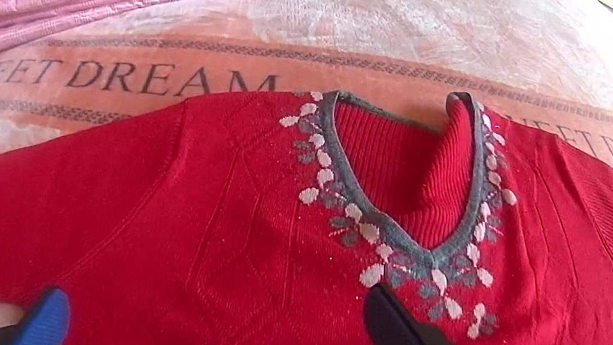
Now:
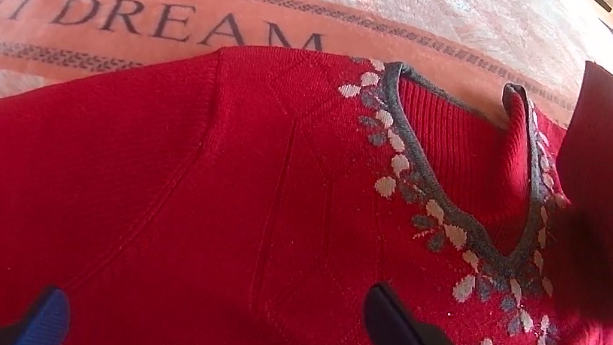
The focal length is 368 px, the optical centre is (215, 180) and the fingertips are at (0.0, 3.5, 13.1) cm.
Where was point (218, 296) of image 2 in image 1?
[165, 277]
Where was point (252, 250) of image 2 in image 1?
[194, 245]
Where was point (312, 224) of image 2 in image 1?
[242, 226]
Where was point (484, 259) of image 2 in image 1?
[399, 252]
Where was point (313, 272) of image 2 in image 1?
[237, 260]
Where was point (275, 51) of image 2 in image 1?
[229, 96]
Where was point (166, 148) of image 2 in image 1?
[140, 177]
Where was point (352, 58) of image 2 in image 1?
[294, 93]
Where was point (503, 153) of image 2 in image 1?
[431, 158]
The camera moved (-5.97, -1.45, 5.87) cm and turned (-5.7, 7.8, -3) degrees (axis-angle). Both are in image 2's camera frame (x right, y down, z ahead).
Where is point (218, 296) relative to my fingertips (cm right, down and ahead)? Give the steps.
Same point in image 1: (165, 277)
Lens distortion: small
Without the rotation = (165, 277) rotated by (5.7, -7.8, 3) degrees = (110, 237)
Shift in x = 110 - 218 = -108 px
Pixels from centre = 110 - 215 = -105 px
Depth = (focal length * move right - pixels from centre * move ahead) / shift = (368 * (-5.97) - (-105) * 5.87) / (-108) = (-2196.96 - (-616.35)) / (-108) = -1580.61 / (-108) = 14.6 cm
Right of the camera = (x - centre x) * depth / focal length = (218 - 215) * 14.6 / 368 = 0.1 cm
Down from the camera = (y - centre y) * depth / focal length = (296 - 180) * 14.6 / 368 = 4.6 cm
From the fingertips = (right, down, depth) - fingertips = (0.1, 4.6, 14.6) - (0.0, 3.5, 13.1) = (0.1, 1.1, 1.5) cm
If I closed now, would that point be between the fingertips? maybe
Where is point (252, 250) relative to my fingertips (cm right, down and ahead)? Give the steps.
Same point in image 1: (194, 245)
Lens distortion: small
Without the rotation = (194, 245) rotated by (5.7, -7.8, 3) degrees = (141, 206)
Shift in x = 141 - 252 = -111 px
Pixels from centre = 141 - 215 = -74 px
Depth = (focal length * move right - pixels from centre * move ahead) / shift = (368 * (-5.97) - (-74) * 5.87) / (-111) = (-2196.96 - (-434.38)) / (-111) = -1762.58 / (-111) = 15.9 cm
Right of the camera = (x - centre x) * depth / focal length = (252 - 215) * 15.9 / 368 = 1.6 cm
Down from the camera = (y - centre y) * depth / focal length = (250 - 180) * 15.9 / 368 = 3.0 cm
From the fingertips = (right, down, depth) - fingertips = (1.6, 3.0, 15.9) - (0.0, 3.5, 13.1) = (1.6, -0.5, 2.8) cm
If I closed now, would that point be between the fingertips? no
